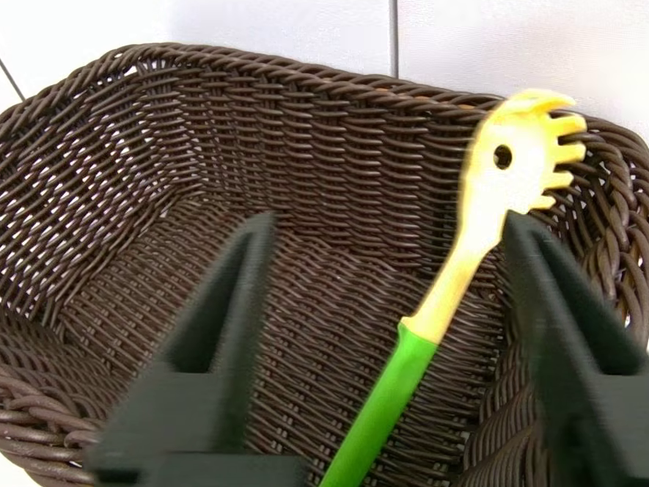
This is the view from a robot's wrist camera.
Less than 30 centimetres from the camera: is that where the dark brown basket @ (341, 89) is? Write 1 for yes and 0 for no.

1

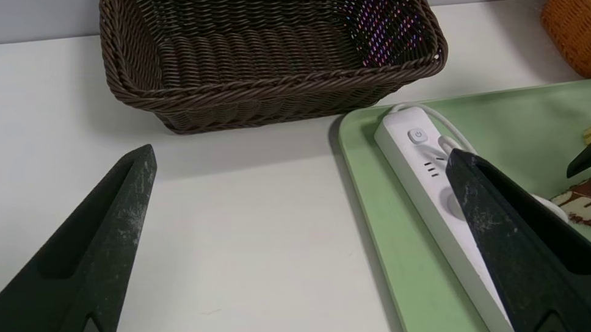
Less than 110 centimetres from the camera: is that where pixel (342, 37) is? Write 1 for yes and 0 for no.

1

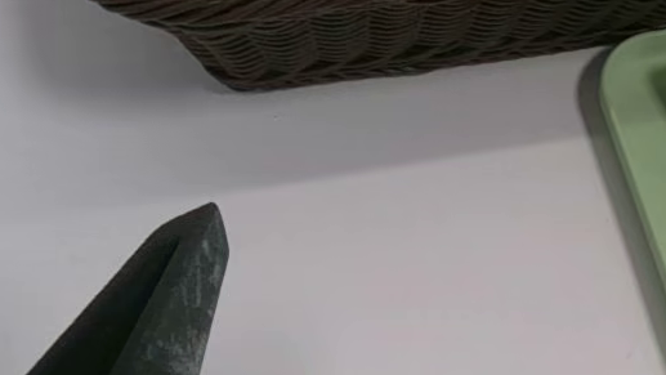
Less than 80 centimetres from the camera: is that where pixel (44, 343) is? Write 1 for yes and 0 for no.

1

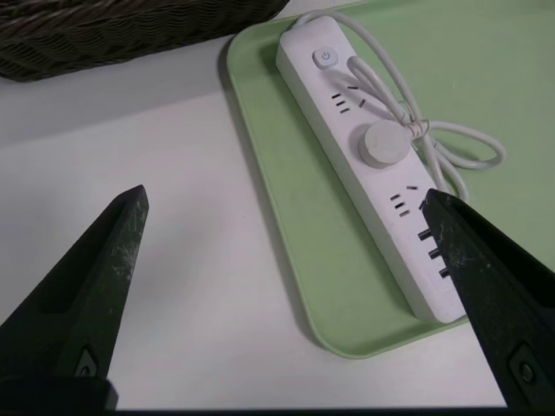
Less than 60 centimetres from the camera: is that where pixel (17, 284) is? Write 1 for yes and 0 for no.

1

